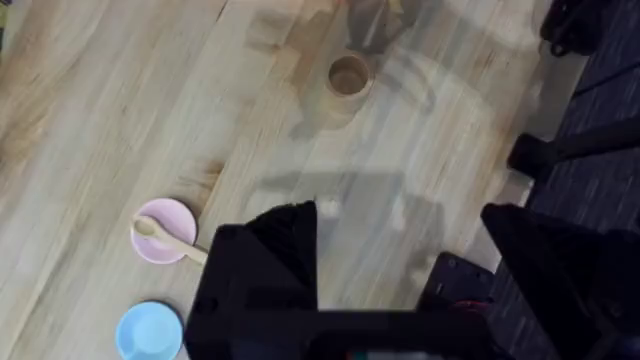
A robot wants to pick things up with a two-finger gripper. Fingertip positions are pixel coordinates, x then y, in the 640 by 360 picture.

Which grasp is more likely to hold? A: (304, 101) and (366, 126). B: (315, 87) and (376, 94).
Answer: B

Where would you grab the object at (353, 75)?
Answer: [[316, 77], [378, 91]]

